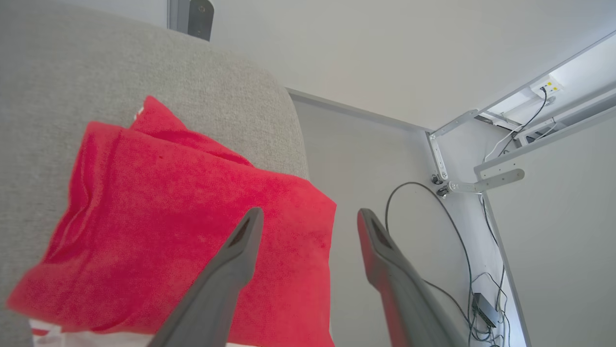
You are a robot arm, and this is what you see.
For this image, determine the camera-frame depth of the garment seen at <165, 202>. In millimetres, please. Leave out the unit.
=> 172
